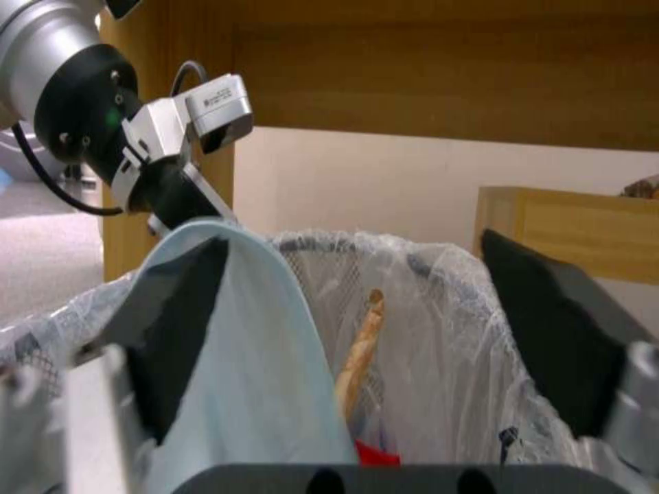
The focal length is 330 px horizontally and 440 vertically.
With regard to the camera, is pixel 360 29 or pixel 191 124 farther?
pixel 360 29

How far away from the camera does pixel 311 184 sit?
110.1 centimetres

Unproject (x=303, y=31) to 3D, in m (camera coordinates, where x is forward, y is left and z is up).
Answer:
(0.825, 0.073, 0.396)

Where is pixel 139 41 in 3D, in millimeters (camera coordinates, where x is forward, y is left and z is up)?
(615, 361, 283)

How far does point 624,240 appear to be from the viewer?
459 millimetres

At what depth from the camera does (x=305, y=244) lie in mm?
215

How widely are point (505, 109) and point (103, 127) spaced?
2.451ft

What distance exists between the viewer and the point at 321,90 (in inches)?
32.53

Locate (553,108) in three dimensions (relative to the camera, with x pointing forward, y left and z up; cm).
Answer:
(69.1, -46.5, 21.3)

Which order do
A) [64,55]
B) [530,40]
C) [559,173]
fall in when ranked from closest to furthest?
[64,55] < [530,40] < [559,173]

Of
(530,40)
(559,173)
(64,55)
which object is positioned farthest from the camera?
(559,173)

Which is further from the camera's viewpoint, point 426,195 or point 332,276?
point 426,195

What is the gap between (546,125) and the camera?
0.703 meters

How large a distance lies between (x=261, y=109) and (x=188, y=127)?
0.715 metres

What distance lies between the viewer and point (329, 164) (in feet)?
3.540

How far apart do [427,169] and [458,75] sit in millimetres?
286

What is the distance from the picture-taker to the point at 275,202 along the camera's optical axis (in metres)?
1.146

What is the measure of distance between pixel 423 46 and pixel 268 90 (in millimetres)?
396

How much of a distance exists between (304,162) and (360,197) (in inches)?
8.16

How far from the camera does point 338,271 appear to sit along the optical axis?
0.686ft

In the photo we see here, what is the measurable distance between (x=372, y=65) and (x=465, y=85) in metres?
0.213

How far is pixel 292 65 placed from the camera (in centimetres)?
84.2
